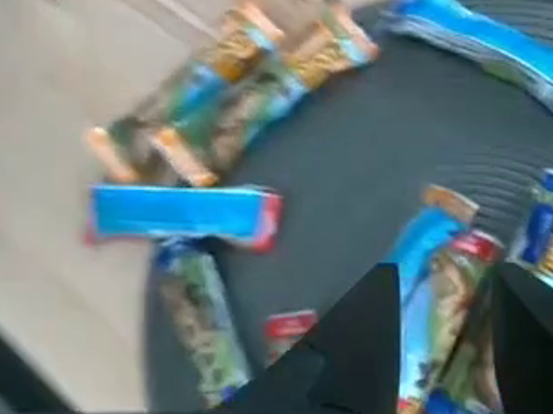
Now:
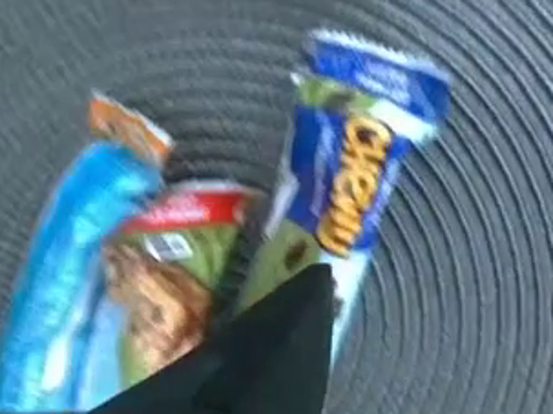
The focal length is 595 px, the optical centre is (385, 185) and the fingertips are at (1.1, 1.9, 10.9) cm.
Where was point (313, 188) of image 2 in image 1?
[537, 242]
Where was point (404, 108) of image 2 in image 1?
out of view
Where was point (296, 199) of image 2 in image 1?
[527, 247]
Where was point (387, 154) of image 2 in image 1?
out of view
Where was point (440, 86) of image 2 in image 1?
out of view
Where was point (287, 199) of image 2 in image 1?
[521, 247]
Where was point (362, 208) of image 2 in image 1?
out of view
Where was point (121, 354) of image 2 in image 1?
[433, 310]
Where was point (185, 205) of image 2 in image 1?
[471, 242]
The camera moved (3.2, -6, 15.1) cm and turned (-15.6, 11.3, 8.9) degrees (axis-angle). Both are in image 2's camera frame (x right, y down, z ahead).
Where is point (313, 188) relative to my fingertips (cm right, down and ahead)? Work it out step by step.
Same point in image 1: (537, 242)
Lens distortion: small
With the camera's turn undone = (537, 242) rotated by (15.6, -11.3, -8.9) degrees = (412, 65)
Parallax in y = 65 - 188 = -123 px
Pixels from centre = 65 - 185 = -120 px
Depth = (focal length * move down - pixels from centre * move ahead) / parallax = (595 * (-6) - (-120) * 15.1) / (-123) = (-3570 - (-1812)) / (-123) = -1758 / (-123) = 14.3 cm
Right of the camera = (x - centre x) * depth / focal length = (313 - 385) * 14.3 / 595 = -1.7 cm
Down from the camera = (y - centre y) * depth / focal length = (188 - 185) * 14.3 / 595 = 0.1 cm
Offset = (right, down, depth) - fingertips = (-1.7, 0.1, 14.3) - (1.1, 1.9, 10.9) = (-2.8, -1.8, 3.4) cm
Between the fingers? no
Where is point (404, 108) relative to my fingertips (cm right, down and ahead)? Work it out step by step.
Same point in image 1: out of view, so can't triangulate
Depth ≈ 14.5 cm
Right of the camera = (x - centre x) * depth / focal length = (404 - 385) * 14.5 / 595 = 0.5 cm
Down from the camera = (y - centre y) * depth / focal length = (108 - 185) * 14.5 / 595 = -1.9 cm
Offset = (right, down, depth) - fingertips = (0.5, -1.9, 14.5) - (1.1, 1.9, 10.9) = (-0.6, -3.8, 3.6) cm
Between the fingers? no
